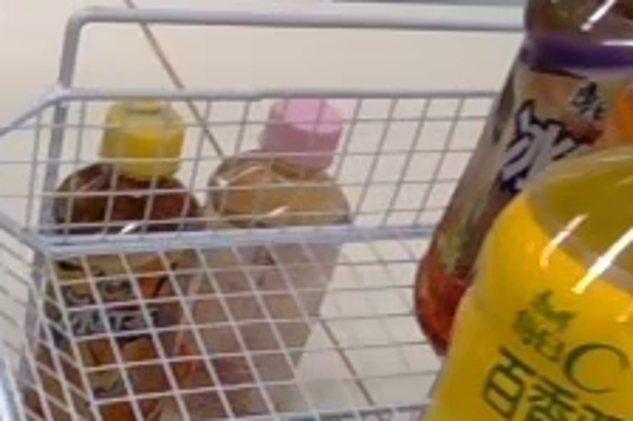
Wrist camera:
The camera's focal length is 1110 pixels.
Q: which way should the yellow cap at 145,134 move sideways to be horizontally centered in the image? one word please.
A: Right.
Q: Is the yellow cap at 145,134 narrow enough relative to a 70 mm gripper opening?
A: Yep.
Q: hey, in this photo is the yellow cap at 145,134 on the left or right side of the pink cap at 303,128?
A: Left.
